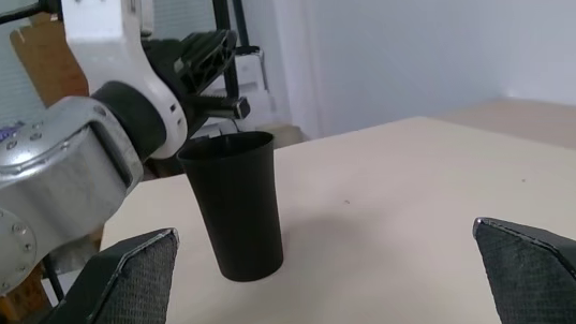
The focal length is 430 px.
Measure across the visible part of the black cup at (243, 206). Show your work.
Physical size ≈ 6.2 cm
Edges: (201, 210), (277, 204)
Apparent size = √((277 − 201)² + (210 − 204)²) = 76 px
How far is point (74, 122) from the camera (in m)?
0.201
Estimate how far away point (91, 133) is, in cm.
20.4
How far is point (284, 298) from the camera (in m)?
0.319
